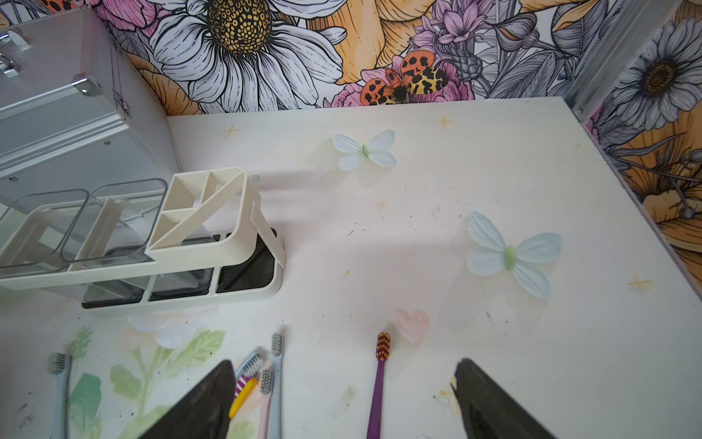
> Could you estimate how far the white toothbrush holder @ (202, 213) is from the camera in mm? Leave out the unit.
212
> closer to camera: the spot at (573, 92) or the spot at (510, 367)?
spot at (510, 367)
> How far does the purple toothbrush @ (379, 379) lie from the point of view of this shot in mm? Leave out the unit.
234
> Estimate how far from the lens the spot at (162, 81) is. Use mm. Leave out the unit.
453
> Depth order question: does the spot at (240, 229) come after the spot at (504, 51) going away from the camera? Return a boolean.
false
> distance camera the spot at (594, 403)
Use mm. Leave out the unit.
217
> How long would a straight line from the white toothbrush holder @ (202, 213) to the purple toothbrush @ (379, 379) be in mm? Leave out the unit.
215
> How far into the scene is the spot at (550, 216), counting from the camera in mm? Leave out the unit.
313
